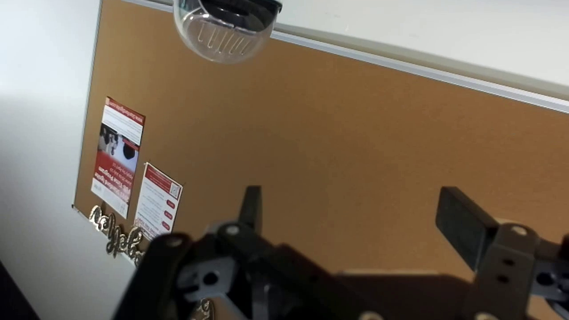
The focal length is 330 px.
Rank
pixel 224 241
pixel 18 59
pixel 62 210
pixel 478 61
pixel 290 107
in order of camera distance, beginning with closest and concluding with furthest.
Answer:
pixel 224 241 → pixel 478 61 → pixel 290 107 → pixel 62 210 → pixel 18 59

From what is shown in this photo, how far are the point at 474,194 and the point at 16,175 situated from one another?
221.0 cm

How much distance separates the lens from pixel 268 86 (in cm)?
90.7

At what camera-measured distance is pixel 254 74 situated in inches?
36.63

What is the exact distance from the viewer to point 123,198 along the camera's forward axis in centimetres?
130.3

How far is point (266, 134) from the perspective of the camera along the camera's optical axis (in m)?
0.919

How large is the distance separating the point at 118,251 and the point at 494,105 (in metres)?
1.391

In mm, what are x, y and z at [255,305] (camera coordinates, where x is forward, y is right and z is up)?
(100, -10, -44)

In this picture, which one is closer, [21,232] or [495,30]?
[495,30]

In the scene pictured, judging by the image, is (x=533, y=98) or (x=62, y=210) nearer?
(x=533, y=98)

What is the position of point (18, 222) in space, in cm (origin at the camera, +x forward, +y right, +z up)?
(184.6, -152.2, -34.6)

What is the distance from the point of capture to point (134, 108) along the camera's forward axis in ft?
4.038

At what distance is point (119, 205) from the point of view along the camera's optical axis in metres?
1.320

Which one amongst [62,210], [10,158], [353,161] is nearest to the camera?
[353,161]

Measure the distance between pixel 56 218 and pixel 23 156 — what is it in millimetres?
440

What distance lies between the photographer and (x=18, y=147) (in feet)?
5.861

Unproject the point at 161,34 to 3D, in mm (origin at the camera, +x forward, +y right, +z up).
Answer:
(1130, -435, 438)

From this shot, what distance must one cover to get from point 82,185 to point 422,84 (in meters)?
1.456

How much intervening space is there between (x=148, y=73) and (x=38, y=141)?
3.059ft

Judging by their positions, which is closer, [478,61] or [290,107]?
[478,61]

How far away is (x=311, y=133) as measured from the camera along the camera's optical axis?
2.767 feet

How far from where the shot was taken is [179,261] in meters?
0.101

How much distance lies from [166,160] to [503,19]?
3.372ft
